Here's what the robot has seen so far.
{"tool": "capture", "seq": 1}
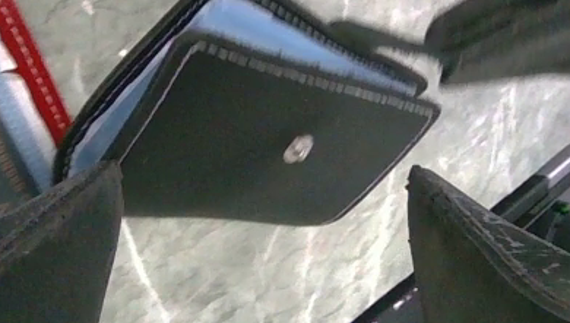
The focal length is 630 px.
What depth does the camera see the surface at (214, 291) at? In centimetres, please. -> 23.2
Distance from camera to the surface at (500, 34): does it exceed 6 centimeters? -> yes
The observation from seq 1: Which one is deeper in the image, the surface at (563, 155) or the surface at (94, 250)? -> surface at (563, 155)
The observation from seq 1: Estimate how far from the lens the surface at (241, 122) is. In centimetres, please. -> 17.3
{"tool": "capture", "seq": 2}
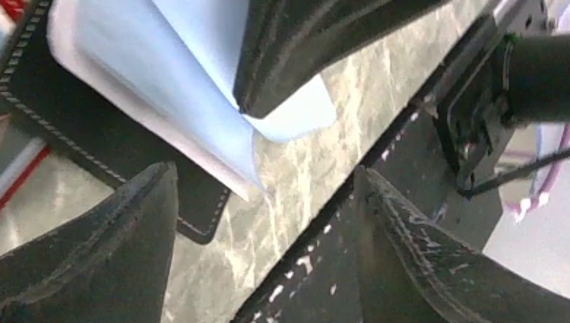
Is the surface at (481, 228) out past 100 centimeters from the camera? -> no
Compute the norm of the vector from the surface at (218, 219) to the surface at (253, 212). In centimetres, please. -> 2.4
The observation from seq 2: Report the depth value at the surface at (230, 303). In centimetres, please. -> 25.9
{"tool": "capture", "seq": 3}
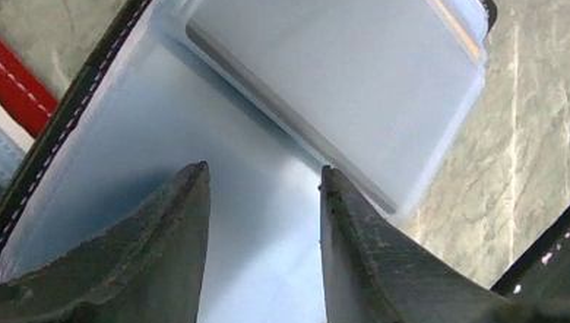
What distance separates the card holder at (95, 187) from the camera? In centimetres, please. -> 14.1
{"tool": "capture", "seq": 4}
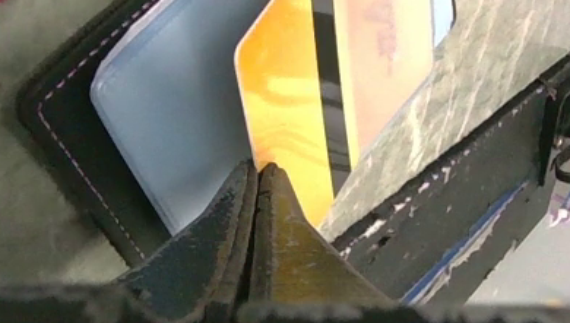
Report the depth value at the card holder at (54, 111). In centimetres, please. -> 12.3
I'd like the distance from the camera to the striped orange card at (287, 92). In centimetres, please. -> 15.5
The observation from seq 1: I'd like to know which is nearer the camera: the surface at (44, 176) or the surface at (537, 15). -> surface at (537, 15)
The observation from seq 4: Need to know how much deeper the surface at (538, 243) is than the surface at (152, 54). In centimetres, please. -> 36.7
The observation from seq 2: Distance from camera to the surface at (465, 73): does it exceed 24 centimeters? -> yes
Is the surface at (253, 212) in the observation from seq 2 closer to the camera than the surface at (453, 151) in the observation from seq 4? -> yes
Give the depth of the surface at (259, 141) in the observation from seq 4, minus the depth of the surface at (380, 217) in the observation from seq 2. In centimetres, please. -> 3.9
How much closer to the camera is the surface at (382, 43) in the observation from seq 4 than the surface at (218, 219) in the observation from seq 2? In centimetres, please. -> 5.9
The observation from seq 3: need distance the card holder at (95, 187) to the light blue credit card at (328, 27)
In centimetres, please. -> 7.2
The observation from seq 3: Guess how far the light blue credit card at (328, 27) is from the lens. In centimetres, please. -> 16.5
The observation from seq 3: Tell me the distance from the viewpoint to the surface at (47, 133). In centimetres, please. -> 13.2
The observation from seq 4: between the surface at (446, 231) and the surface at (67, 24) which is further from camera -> surface at (446, 231)
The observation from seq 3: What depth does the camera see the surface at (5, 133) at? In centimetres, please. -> 12.8
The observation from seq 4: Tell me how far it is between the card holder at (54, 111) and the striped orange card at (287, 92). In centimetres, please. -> 5.6
